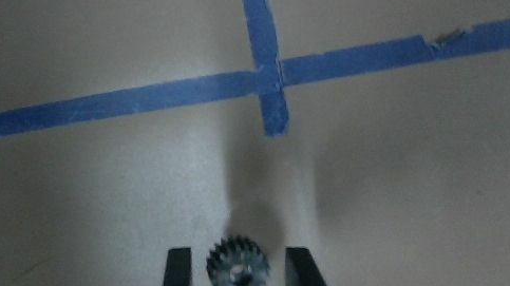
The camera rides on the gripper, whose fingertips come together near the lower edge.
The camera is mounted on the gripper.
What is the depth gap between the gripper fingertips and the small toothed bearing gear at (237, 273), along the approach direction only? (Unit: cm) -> 2.9 cm
